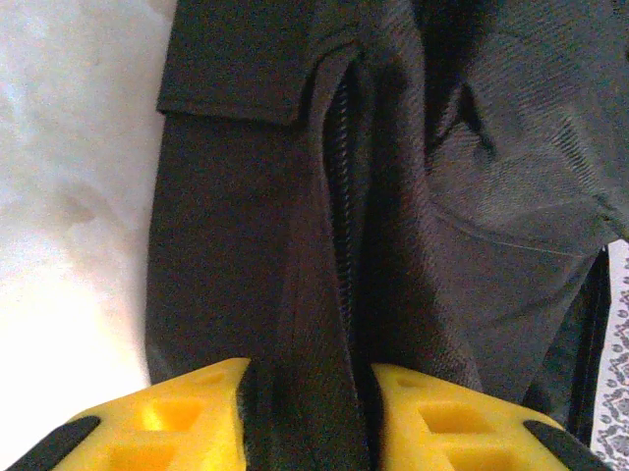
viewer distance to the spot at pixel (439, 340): 3.2 inches
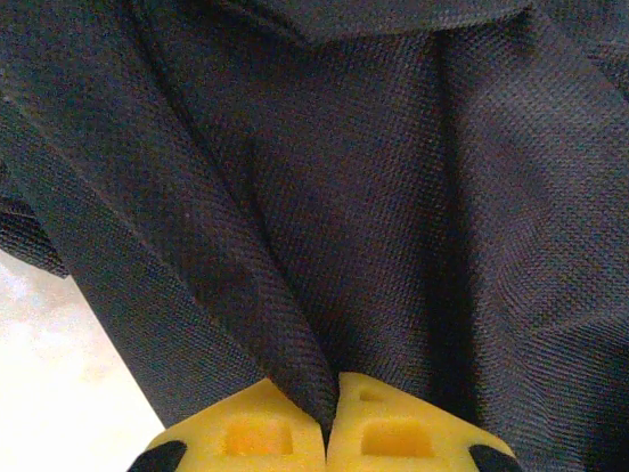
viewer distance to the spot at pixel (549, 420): 4.0 inches
